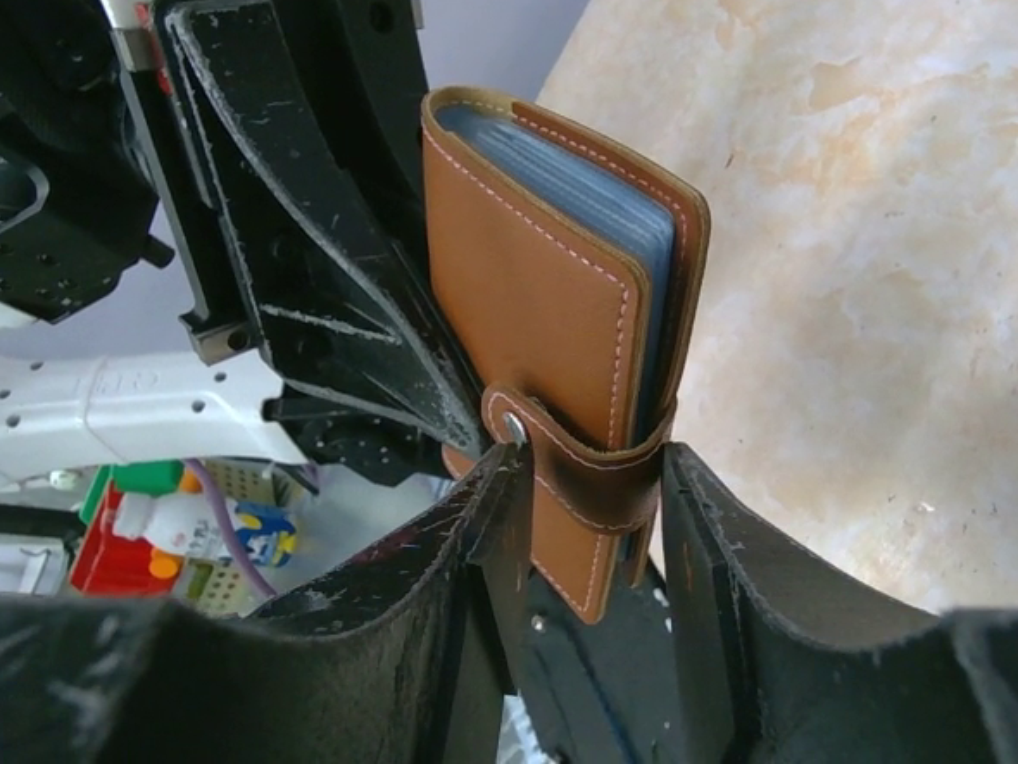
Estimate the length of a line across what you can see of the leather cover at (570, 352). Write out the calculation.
Actual size ≈ 10.9 cm
Edges: (564, 120), (577, 613)
Apparent size = √((577 − 564)² + (613 − 120)²) = 493 px
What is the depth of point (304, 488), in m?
0.79
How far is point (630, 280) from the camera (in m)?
0.12
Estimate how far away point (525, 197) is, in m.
0.13
